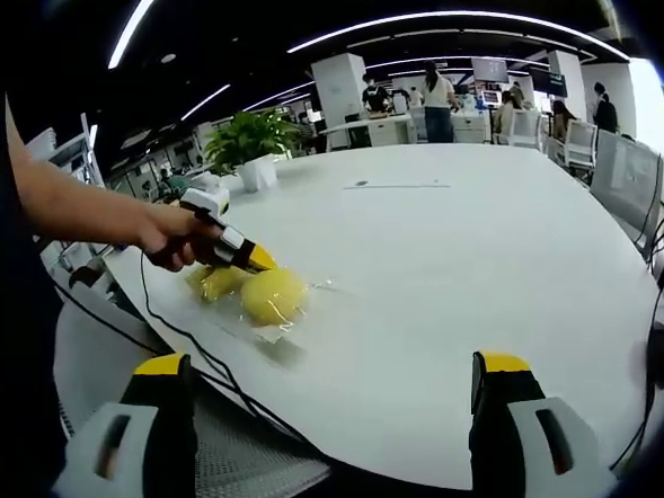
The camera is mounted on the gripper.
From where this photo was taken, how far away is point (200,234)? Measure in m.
roughly 0.310 m
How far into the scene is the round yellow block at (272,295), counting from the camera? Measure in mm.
roughly 272 mm
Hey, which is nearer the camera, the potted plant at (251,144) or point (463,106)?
the potted plant at (251,144)
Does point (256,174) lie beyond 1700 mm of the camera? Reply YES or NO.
NO
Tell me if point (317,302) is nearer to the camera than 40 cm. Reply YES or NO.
YES
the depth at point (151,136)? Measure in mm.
roughly 4491 mm
